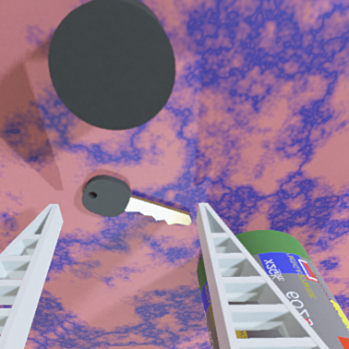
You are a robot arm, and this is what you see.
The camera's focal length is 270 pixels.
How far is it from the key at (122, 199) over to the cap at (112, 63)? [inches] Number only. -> 2.7
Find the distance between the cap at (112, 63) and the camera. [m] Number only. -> 0.067
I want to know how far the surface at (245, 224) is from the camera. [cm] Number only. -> 14.7
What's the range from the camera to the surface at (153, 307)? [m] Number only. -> 0.185
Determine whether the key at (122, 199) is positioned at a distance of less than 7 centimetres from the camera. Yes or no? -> No.
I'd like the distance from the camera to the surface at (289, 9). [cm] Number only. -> 9.0
